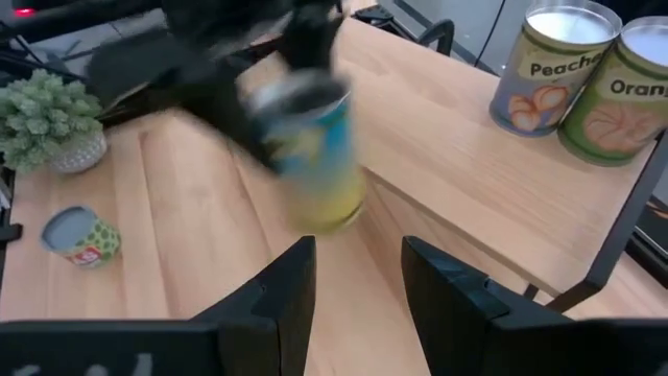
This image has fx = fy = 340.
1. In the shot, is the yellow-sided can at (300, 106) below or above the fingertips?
above
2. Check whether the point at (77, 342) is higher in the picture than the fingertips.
no
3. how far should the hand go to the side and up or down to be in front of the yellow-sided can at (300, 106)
left 3.0 cm, up 3.1 cm
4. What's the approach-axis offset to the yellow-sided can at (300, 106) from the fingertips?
around 10.9 cm
